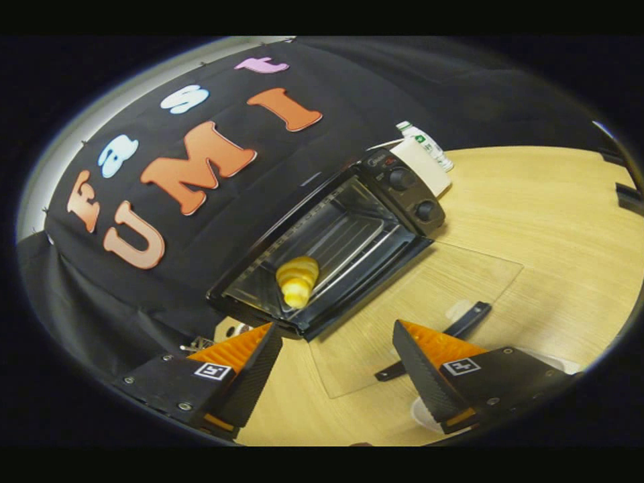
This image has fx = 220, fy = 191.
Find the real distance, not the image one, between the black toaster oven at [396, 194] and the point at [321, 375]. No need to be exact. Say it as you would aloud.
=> Thirty-one centimetres.
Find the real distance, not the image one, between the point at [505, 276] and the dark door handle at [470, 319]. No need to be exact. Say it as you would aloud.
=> Nine centimetres.
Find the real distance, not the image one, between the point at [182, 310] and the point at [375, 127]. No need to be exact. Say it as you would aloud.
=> One hundred ten centimetres.
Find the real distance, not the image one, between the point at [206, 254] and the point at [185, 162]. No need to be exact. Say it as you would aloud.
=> Thirty-six centimetres.
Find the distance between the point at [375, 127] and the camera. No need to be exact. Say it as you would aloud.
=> Seventy centimetres.
